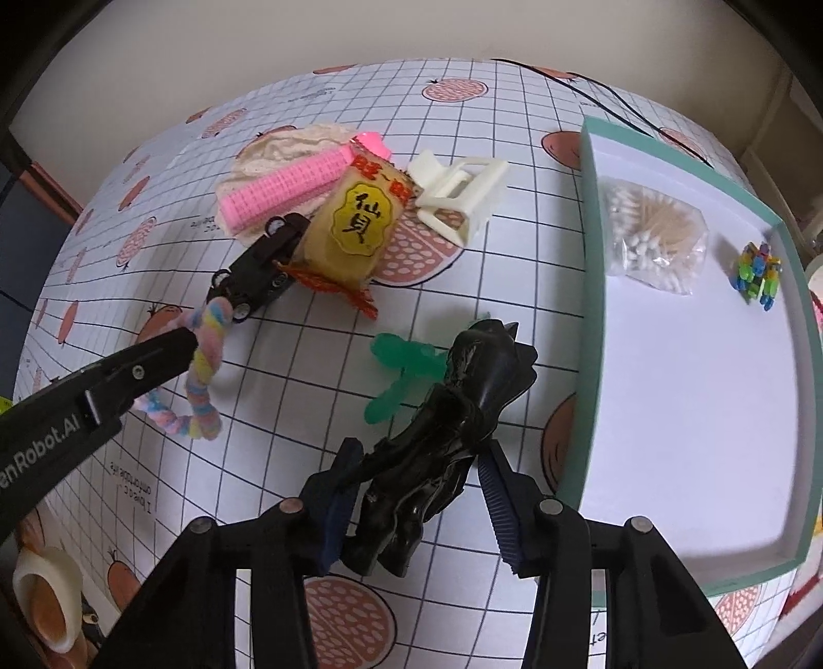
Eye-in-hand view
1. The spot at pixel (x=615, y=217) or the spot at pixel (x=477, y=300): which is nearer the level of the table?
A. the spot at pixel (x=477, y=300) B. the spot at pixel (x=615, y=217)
A
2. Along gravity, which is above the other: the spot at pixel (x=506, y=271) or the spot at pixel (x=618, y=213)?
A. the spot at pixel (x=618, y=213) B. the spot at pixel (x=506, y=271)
A
